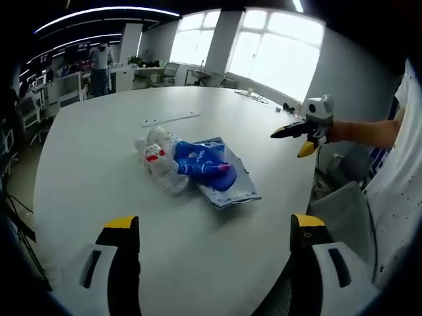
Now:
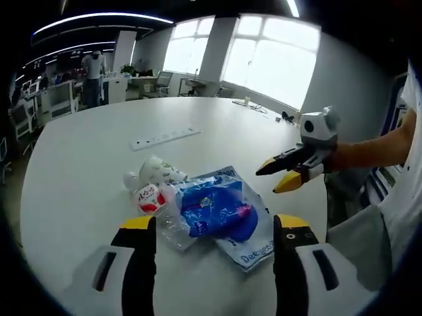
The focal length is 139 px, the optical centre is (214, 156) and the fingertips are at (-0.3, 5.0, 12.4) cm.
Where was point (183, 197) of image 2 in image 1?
[176, 146]
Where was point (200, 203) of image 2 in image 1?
[189, 154]
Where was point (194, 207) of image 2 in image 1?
[184, 156]
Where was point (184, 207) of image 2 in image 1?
[176, 155]
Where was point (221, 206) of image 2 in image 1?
[205, 160]
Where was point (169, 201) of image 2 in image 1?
[167, 152]
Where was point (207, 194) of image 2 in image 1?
[195, 150]
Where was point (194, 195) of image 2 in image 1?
[185, 147]
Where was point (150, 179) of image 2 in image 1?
[155, 141]
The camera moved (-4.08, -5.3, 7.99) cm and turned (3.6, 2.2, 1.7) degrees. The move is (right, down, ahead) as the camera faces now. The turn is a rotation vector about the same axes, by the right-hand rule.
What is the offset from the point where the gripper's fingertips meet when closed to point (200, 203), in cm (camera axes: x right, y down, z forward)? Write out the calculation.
Same point in image 1: (189, 154)
Lens distortion: small
Without the rotation = (189, 154) rotated by (-3.6, -2.2, -1.7) degrees = (183, 164)
Shift in y = 164 - 203 = -39 px
Pixels from centre = 164 - 156 = 8 px
Depth = (focal length * move down - pixels from centre * move ahead) / shift = (139 * (-5.3) - 8 * 7.99) / (-39) = (-736.7 - 63.92) / (-39) = -800.62 / (-39) = 20.5 cm
Right of the camera: about -2.1 cm
Down from the camera: about 7.2 cm
Offset = (right, down, depth) - fingertips = (-2.1, 7.2, 20.5) - (-0.3, 5.0, 12.4) = (-1.8, 2.2, 8.1) cm
Between the fingers? no
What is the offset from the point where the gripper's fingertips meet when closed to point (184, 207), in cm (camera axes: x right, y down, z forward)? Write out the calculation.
Same point in image 1: (176, 155)
Lens distortion: too large to triangulate
Depth: about 17.3 cm
Right of the camera: about -4.1 cm
Down from the camera: about 6.8 cm
Offset = (right, down, depth) - fingertips = (-4.1, 6.8, 17.3) - (-0.3, 5.0, 12.4) = (-3.8, 1.8, 4.9) cm
Between the fingers? no
